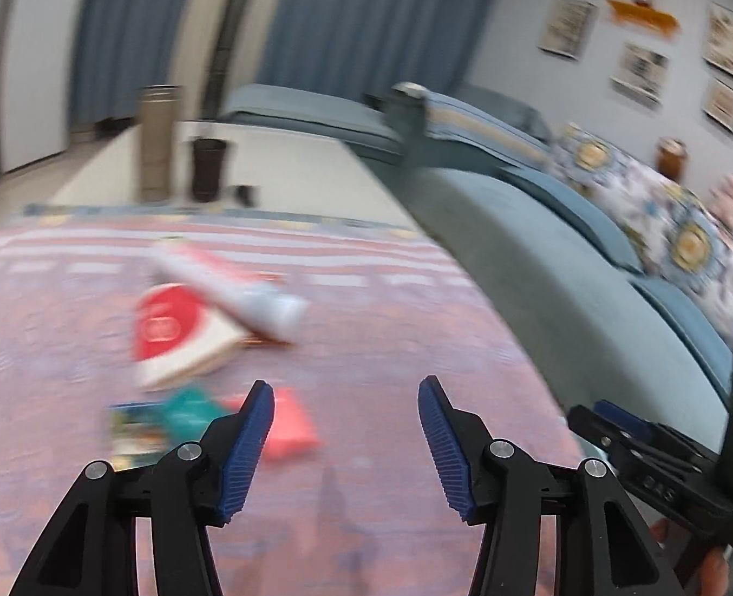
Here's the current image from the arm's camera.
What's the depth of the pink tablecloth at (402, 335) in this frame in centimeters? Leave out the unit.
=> 36.3
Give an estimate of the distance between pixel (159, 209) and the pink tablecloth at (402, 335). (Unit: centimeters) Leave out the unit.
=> 39.2
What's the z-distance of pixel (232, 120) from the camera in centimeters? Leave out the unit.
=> 98.2
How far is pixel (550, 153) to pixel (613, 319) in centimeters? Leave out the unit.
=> 104.6
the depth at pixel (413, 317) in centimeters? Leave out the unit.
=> 39.5
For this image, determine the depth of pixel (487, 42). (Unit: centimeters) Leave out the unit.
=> 183.8
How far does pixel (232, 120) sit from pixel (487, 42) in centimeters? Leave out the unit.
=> 208.6
